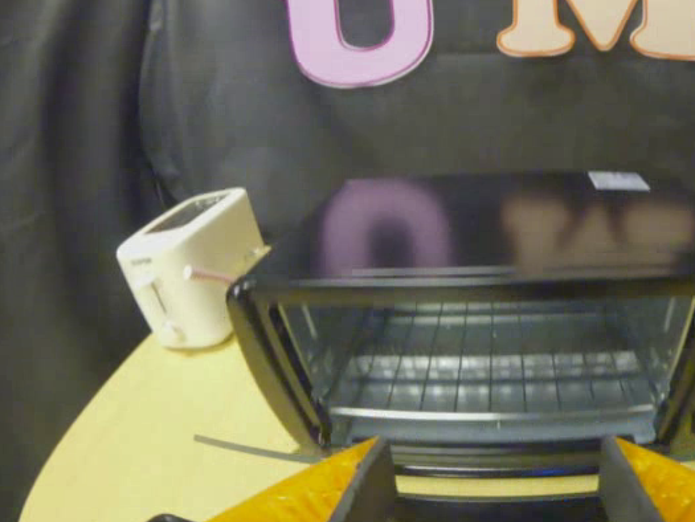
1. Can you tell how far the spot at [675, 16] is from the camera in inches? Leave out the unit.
15.8
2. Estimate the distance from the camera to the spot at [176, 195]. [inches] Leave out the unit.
34.4
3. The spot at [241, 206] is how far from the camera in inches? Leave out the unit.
22.8
